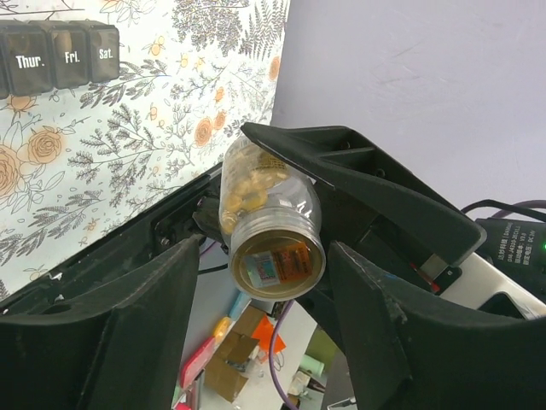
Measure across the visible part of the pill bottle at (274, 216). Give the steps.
Physical span ~ 4.7 cm
Edges: (220, 222), (320, 212)
Apparent span = sqrt((320 - 220)**2 + (222 - 212)**2) = 100 px
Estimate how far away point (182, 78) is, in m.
0.37
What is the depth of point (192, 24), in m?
0.35
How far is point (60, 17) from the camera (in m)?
0.23
